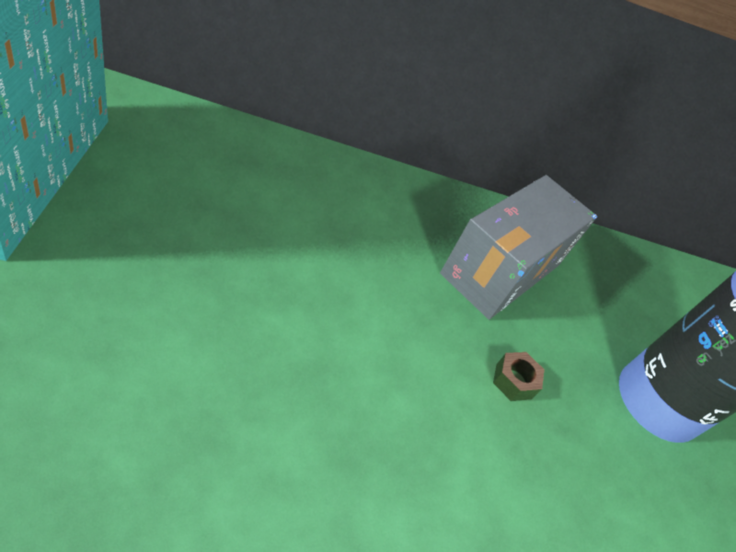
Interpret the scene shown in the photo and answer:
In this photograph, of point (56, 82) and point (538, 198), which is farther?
point (538, 198)

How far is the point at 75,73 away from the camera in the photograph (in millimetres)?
520

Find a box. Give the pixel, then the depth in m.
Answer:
(515,245), 0.548 m

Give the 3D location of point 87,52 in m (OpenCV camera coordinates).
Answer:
(-0.250, -0.199, 0.532)

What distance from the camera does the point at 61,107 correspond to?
0.511 m

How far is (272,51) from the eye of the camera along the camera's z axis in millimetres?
898

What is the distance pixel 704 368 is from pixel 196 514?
414 mm

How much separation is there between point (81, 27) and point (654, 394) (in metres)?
0.596

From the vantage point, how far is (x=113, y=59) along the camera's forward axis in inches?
37.31

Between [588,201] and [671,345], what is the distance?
54.1cm

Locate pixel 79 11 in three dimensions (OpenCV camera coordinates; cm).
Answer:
(-24.0, -22.0, 49.6)

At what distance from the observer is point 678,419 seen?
20.98 inches

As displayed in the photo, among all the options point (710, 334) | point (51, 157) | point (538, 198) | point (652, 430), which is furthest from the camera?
point (538, 198)

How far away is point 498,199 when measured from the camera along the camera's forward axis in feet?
2.364

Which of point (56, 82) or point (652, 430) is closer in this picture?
point (56, 82)

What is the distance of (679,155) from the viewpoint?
36.56 inches

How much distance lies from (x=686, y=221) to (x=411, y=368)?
724mm

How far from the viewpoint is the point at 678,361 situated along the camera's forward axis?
20.21 inches

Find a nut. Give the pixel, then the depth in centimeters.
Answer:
[524,370], 55.4 centimeters
